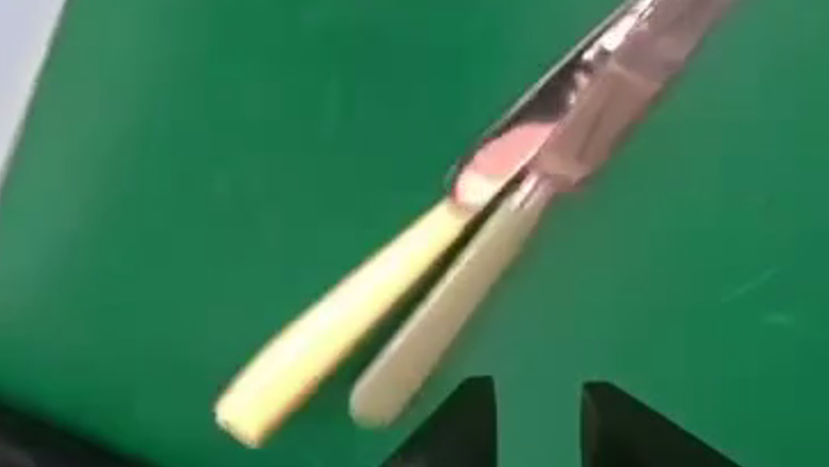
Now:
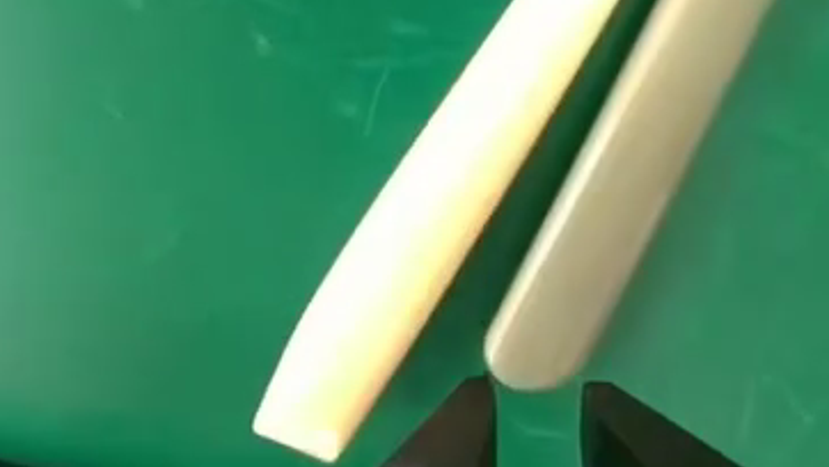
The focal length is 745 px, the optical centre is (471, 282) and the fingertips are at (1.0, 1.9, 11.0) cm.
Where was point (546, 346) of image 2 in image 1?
[386, 410]
